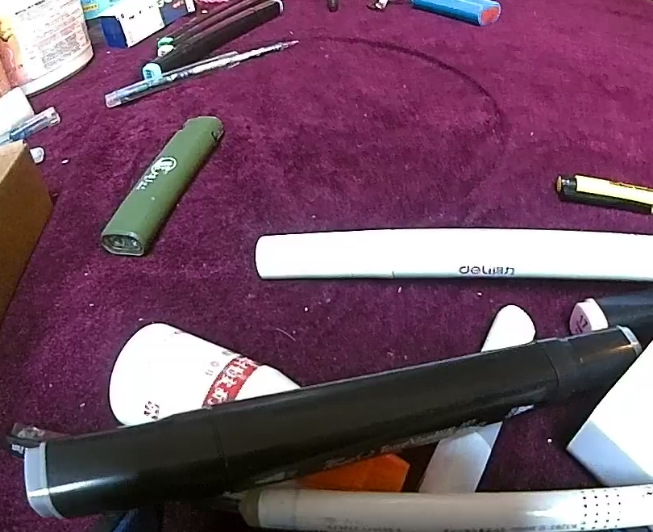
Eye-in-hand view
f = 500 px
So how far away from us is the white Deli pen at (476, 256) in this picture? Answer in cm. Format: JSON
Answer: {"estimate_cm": 14.5}
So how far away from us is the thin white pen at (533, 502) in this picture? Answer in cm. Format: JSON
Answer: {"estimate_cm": 7.8}
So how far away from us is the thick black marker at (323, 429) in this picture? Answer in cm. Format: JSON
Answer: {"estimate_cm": 8.3}
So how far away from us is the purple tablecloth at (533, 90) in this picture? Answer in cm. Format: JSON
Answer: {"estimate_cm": 25.5}
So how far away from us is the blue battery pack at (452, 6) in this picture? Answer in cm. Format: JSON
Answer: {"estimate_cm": 34.6}
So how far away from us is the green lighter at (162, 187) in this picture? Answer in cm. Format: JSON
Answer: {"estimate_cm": 18.5}
